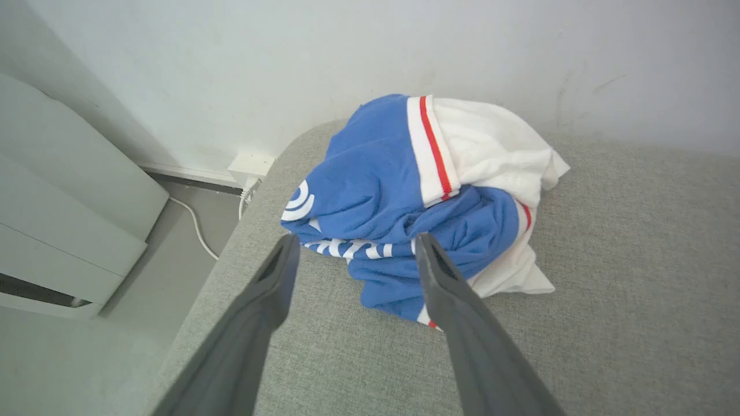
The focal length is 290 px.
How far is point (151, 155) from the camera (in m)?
0.757
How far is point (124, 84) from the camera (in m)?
0.521
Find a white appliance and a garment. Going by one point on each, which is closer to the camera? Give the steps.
White appliance: at (83, 201), depth: about 55.8 cm
Garment: at (437, 166), depth: about 17.3 cm
Comparison: 17.3 < 55.8
Answer: garment
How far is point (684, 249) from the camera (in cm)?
17.5
